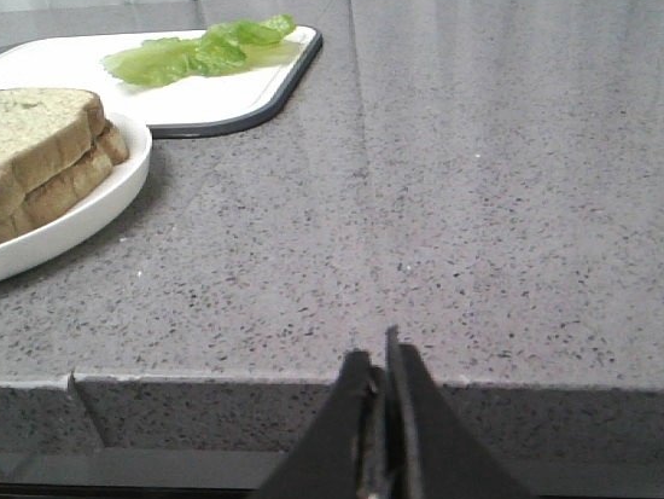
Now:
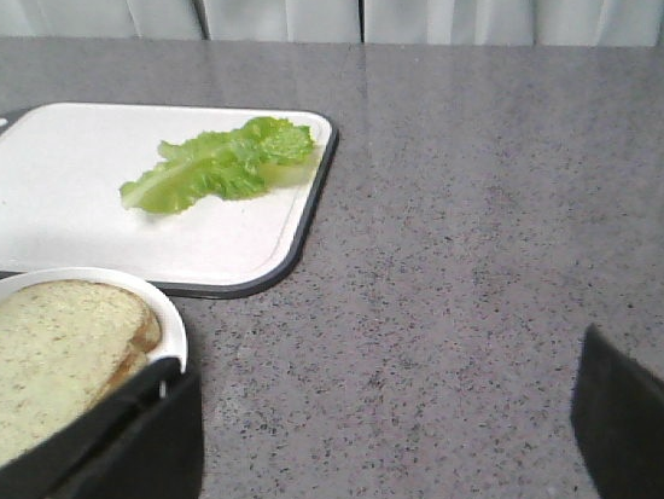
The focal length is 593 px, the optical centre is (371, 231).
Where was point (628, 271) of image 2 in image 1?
[619, 93]
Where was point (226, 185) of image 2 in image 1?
[208, 66]
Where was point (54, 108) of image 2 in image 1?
[45, 41]
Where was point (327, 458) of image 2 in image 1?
[308, 221]
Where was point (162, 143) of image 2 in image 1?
[146, 40]
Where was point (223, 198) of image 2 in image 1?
[206, 76]
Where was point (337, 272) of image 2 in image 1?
[320, 115]
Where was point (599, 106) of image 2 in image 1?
[582, 8]
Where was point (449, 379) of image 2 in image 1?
[436, 167]
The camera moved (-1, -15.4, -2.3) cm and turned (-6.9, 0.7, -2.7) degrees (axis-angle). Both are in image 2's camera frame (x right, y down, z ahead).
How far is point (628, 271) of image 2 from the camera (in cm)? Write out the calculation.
Same point in image 1: (619, 93)
Lens distortion: small
Without the rotation = (619, 93) rotated by (6.9, -0.7, 2.7) degrees = (627, 28)
Shift in y = 28 − 271 = -243 px
Pixels from centre = 28 − 231 = -203 px
Depth = (focal length × move down − pixels from centre × move ahead) ÷ shift = (593 × (-15.4) − (-203) × (-2.3)) ÷ (-243) = (-9132.2 − 466.9) ÷ (-243) = -9599.1 ÷ (-243) = 39.5 cm
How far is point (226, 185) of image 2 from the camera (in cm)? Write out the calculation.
Same point in image 1: (208, 66)
Lens distortion: small
Without the rotation = (208, 66) rotated by (6.9, -0.7, 2.7) degrees = (203, -23)
Shift in y = -23 − 185 = -208 px
Pixels from centre = -23 − 231 = -254 px
Depth = (focal length × move down − pixels from centre × move ahead) ÷ shift = (593 × (-15.4) − (-254) × (-2.3)) ÷ (-208) = (-9132.2 − 584.2) ÷ (-208) = -9716.4 ÷ (-208) = 46.7 cm
